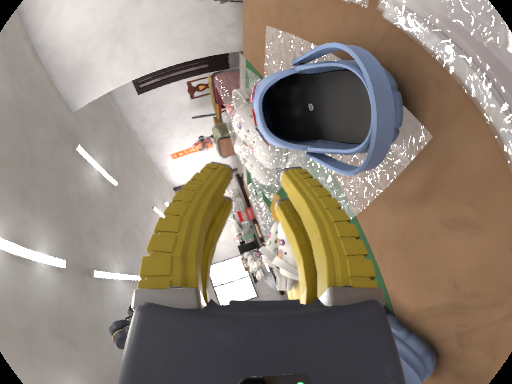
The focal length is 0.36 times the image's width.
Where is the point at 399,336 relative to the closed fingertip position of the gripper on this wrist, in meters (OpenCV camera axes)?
(0.207, 0.208, -0.005)

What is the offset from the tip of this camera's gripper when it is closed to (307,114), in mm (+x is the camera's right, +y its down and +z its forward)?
(74, -110, 89)

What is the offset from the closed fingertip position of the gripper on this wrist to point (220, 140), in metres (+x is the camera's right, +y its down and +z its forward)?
(-0.429, -0.623, 1.969)

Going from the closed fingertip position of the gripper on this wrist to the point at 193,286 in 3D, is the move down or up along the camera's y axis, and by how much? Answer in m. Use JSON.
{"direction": "down", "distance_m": 0.034}

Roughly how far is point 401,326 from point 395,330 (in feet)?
0.040

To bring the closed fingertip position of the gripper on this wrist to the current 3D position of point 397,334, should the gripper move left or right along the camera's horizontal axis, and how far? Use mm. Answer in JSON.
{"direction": "right", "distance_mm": 206}

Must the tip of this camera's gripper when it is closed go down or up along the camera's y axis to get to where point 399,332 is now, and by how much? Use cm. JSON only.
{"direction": "down", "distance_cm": 20.4}

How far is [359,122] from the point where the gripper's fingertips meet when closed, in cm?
12.4

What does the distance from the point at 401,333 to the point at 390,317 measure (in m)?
0.038

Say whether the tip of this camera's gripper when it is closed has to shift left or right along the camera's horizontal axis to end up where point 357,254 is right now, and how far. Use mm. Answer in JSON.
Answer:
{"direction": "right", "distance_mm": 47}

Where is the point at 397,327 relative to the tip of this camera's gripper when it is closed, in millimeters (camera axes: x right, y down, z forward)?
(210, 201, 9)

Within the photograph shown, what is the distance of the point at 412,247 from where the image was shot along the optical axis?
0.152m

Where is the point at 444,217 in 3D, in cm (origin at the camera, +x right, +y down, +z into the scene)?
(18.1, 2.4, 10.6)

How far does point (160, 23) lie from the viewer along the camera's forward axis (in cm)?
128.1

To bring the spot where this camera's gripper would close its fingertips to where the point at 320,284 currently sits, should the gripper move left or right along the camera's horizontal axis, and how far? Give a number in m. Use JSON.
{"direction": "right", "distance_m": 0.028}

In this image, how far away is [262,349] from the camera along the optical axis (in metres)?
0.036

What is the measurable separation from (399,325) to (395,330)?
1.1cm

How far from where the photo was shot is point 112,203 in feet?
8.168

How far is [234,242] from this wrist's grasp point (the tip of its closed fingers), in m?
6.772

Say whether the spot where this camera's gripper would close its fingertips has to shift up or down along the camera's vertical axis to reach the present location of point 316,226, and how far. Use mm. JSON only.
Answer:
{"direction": "down", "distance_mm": 18}
